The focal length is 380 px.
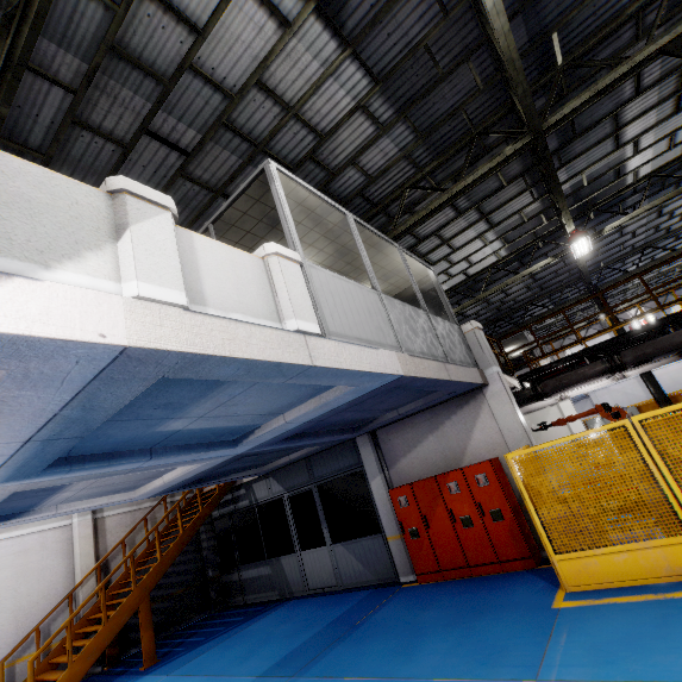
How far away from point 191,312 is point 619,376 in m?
15.7

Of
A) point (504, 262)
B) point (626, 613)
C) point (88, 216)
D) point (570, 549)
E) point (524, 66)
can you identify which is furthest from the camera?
point (504, 262)

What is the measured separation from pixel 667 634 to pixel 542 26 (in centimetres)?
965

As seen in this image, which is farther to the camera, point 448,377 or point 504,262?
point 504,262

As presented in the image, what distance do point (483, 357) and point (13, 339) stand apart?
29.6ft

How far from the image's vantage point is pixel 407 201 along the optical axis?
10691 millimetres

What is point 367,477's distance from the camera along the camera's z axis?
10723 millimetres

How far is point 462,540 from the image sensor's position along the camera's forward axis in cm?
857

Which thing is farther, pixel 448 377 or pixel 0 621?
pixel 0 621

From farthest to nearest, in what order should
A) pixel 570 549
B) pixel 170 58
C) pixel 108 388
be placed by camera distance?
1. pixel 570 549
2. pixel 170 58
3. pixel 108 388

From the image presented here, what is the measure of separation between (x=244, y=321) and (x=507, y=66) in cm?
661

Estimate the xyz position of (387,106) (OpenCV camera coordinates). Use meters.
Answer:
(0.93, -4.72, 7.79)

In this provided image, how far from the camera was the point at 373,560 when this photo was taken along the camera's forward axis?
1030cm

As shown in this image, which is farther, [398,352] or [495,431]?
[495,431]

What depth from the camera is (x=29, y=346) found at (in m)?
2.21

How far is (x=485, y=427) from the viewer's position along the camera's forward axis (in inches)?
362

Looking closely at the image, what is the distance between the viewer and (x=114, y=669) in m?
9.91

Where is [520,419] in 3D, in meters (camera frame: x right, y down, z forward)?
(4.13, 1.82, 8.83)

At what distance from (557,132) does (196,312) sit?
35.9 ft

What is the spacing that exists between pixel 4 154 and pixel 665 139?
1593cm

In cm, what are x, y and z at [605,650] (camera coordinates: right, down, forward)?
(304, 357, 439)

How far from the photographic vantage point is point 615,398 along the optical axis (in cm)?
3142

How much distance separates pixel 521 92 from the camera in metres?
7.02
